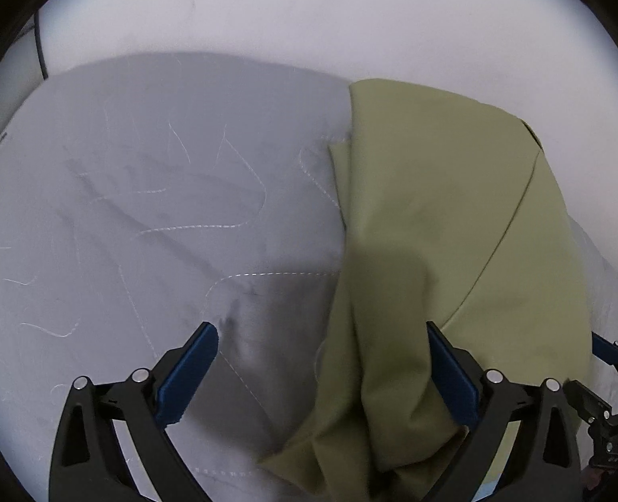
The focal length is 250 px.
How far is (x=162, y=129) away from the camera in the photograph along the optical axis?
257 millimetres

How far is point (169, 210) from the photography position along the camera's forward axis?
0.678ft

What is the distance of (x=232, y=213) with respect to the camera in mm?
215

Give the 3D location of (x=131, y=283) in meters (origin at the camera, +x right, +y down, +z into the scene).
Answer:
(-0.146, 0.025, 0.163)

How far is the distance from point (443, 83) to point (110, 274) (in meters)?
0.50

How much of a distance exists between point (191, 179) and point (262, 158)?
0.08 metres

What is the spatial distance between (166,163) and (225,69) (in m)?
0.26

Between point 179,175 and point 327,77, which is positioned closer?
point 179,175

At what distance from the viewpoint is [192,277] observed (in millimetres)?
179

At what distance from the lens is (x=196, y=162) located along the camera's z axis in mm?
239

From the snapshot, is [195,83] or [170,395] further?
[195,83]

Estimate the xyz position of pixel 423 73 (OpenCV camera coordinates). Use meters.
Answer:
(0.180, -0.285, 0.282)

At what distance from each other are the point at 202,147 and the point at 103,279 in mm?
181

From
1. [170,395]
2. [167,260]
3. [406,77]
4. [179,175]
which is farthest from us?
[406,77]

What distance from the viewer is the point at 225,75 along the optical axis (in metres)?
0.33

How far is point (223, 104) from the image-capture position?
11.47 inches

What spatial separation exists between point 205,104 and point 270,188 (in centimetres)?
19.8

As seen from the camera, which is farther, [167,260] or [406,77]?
[406,77]

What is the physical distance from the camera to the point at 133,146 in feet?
0.77

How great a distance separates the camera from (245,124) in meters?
0.28

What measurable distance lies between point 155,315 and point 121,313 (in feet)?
0.11

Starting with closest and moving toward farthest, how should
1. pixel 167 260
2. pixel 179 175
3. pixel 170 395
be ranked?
pixel 170 395
pixel 167 260
pixel 179 175

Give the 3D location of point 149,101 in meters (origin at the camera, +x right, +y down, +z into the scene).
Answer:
(-0.263, -0.248, 0.284)
